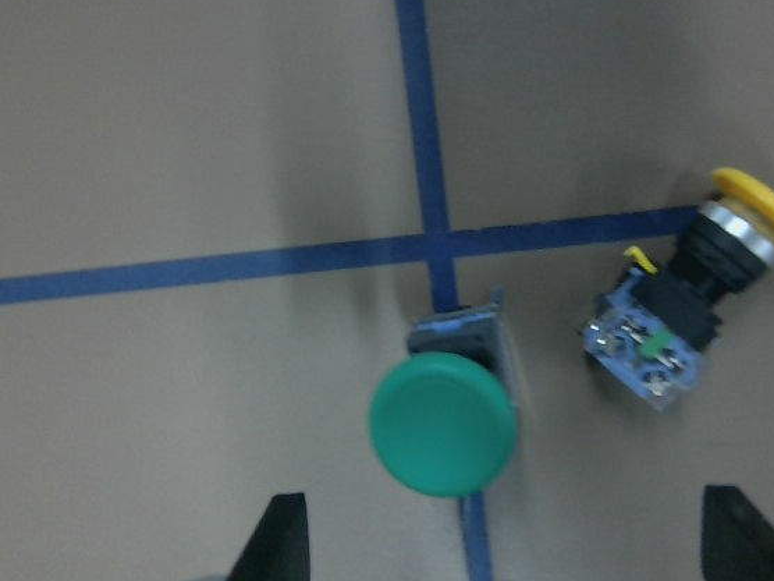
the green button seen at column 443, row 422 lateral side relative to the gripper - left
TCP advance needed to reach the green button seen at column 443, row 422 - 6 mm
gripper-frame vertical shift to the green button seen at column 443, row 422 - up 19 mm
